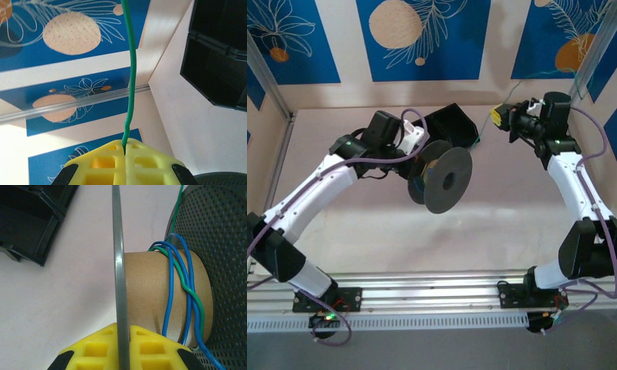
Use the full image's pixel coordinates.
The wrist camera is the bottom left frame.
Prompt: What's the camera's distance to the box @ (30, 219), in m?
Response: 0.329 meters

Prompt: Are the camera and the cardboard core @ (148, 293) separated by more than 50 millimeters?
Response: yes

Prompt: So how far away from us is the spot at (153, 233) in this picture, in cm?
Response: 42.2 centimeters

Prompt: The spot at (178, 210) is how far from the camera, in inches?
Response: 5.9 inches

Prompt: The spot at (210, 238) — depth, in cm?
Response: 11.0 centimeters

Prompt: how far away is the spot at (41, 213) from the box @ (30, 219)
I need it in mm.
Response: 32 millimeters

